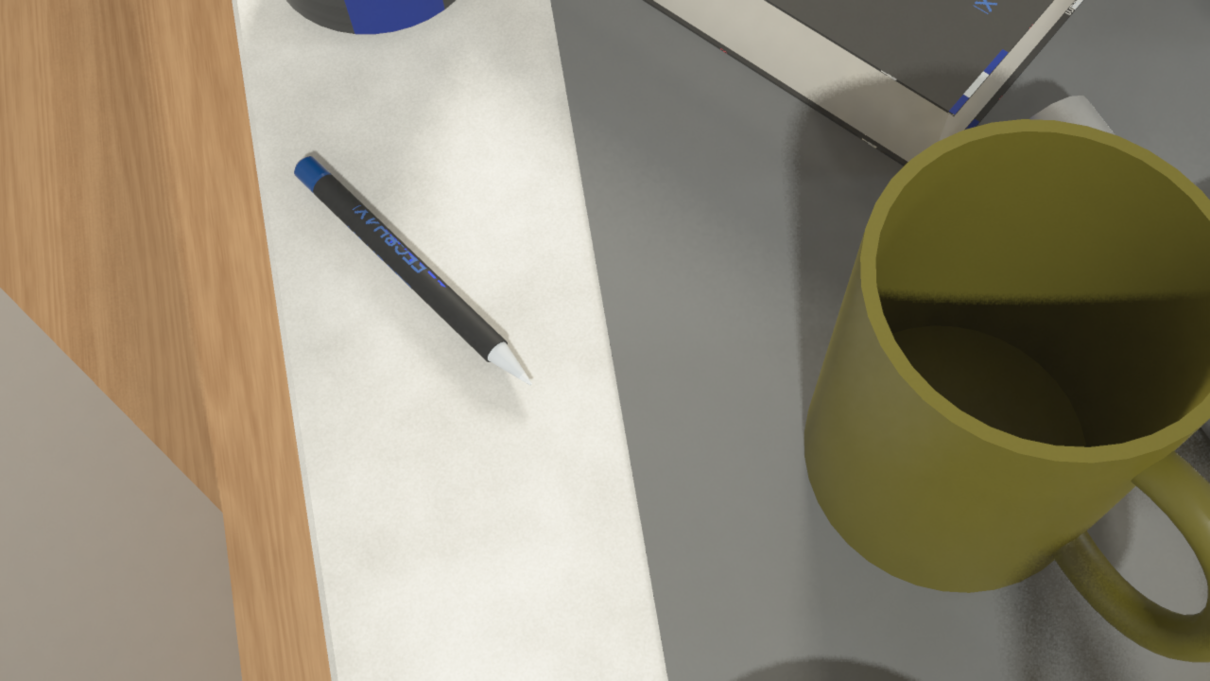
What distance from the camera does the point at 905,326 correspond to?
0.338 metres

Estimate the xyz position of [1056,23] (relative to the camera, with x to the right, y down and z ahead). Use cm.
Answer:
(13.9, -9.8, 38.7)

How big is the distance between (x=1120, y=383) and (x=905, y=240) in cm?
6.5

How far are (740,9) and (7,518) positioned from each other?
578mm

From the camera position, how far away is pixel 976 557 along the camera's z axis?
28.6cm

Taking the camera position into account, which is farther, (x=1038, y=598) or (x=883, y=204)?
(x=1038, y=598)

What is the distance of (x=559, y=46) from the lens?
39.0 centimetres

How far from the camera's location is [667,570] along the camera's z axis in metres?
0.318

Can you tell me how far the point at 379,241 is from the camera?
35.5 centimetres

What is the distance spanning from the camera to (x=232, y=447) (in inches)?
50.07

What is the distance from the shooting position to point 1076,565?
28.9 centimetres

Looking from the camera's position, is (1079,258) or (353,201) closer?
(1079,258)

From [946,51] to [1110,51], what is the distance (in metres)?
0.073

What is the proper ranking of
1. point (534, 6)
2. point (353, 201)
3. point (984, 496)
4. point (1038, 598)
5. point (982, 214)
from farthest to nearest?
point (534, 6), point (353, 201), point (1038, 598), point (982, 214), point (984, 496)

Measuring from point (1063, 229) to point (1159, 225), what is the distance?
0.085 ft

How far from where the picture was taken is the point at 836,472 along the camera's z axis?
0.981 feet

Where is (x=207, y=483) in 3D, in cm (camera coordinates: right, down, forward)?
(-39.7, 14.3, 125.6)
